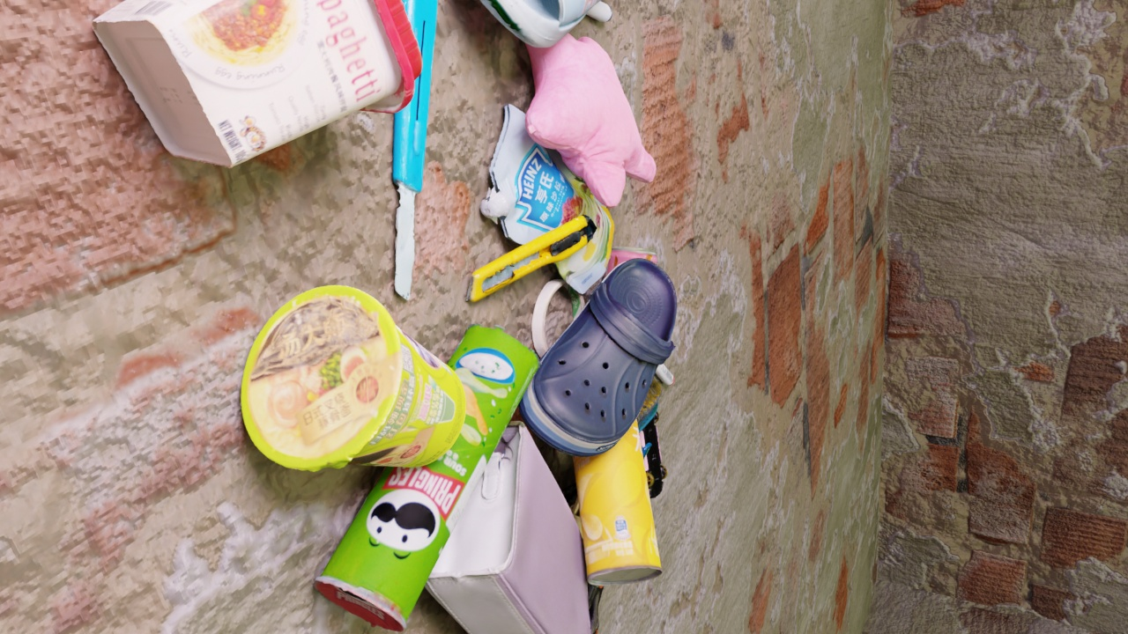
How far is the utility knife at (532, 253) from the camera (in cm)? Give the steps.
Edges: (469, 291), (595, 224)
Real size parallel to the image plane ≈ 12.7 cm
Size in pixels = √((595 - 469)² + (291 - 224)²) = 143 px
Focal length ≈ 810 px
Distance = focal length × real size / size in pixels = 810 × 12.7 / 143 = 71.9 cm
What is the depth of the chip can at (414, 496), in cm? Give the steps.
Edges: (519, 341), (354, 615)
Real size parallel to the image plane ≈ 24.4 cm
Size in pixels = √((519 - 354)² + (615 - 341)²) = 320 px
Distance = focal length × real size / size in pixels = 810 × 24.4 / 320 = 61.8 cm
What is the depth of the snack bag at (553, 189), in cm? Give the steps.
Edges: (505, 105), (586, 293)
Real size parallel to the image plane ≈ 19.2 cm
Size in pixels = √((586 - 505)² + (293 - 105)²) = 205 px
Distance = focal length × real size / size in pixels = 810 × 19.2 / 205 = 75.9 cm
